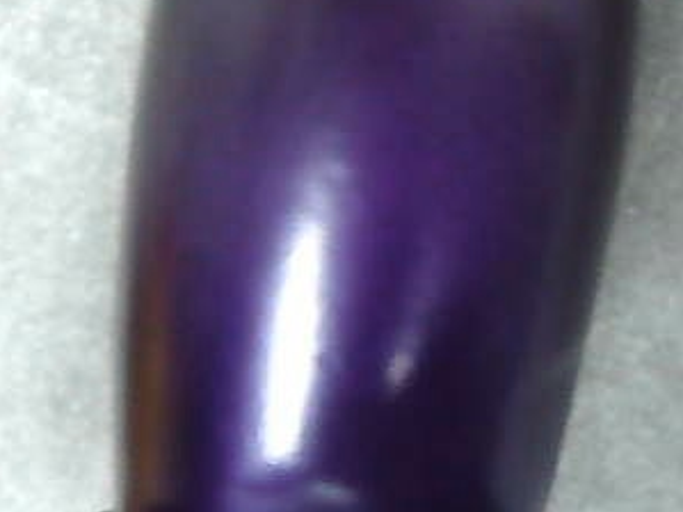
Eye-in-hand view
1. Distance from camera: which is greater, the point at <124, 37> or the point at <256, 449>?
The point at <124, 37> is deeper.
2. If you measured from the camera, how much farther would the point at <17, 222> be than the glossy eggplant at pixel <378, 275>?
Close to 0.057 metres.
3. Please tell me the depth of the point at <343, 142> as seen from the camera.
About 0.074 metres from the camera.
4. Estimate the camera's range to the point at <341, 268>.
Looks like 0.076 metres.
